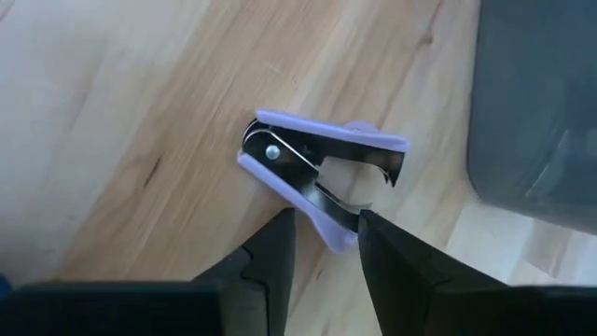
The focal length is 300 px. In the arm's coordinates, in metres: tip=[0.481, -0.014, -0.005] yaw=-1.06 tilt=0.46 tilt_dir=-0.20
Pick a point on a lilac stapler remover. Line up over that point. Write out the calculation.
Lilac stapler remover: pixel (289, 143)
Spot straight below the gripper: (327, 221)
Gap right in the image ≈ -0.013 m
Gap up in the image ≈ 0.027 m
Image right, in the arm's axes = (cos(yaw), sin(yaw)) = (cos(-1.06), sin(-1.06)) = (0.489, -0.872)
Image up, in the arm's axes = (-sin(yaw), cos(yaw)) = (0.872, 0.489)
Move = gap right * image right + gap up * image up = -0.013 * (0.489, -0.872) + 0.027 * (0.872, 0.489) = (0.017, 0.025) m
New position = tip + move = (0.481, -0.014) + (0.017, 0.025) = (0.498, 0.011) m
Length of the move = sqrt(0.017^2 + 0.025^2) = 0.030 m
Lined up before moving (within 0.02 m)? 0.030 >= 0.02, so no
